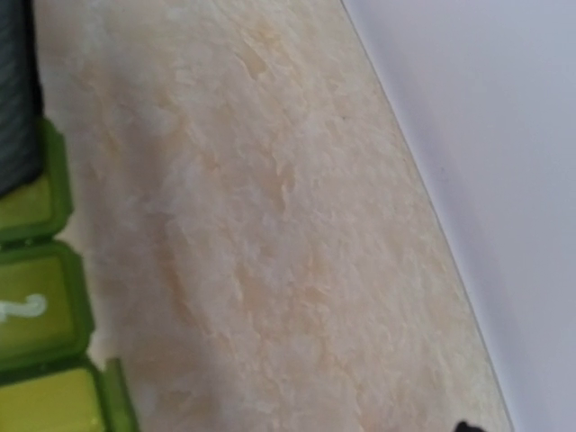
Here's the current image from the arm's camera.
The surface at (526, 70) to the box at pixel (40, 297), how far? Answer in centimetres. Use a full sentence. The surface at (526, 70) and the box at pixel (40, 297) sit about 49.1 cm from each other.
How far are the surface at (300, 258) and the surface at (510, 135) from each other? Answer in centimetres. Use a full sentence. Taking depth into account, the surface at (300, 258) and the surface at (510, 135) are 28.3 cm apart.
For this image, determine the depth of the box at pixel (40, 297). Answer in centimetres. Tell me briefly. The depth at the box at pixel (40, 297) is 9.7 cm.
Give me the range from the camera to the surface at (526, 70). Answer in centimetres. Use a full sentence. The distance from the camera to the surface at (526, 70) comes out to 43.6 cm.
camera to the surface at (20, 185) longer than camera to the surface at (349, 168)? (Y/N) N
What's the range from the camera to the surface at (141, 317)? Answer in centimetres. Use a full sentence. The distance from the camera to the surface at (141, 317) comes out to 25.4 cm.
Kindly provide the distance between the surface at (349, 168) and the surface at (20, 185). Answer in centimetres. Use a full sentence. The Euclidean distance from the surface at (349, 168) to the surface at (20, 185) measures 35.6 cm.
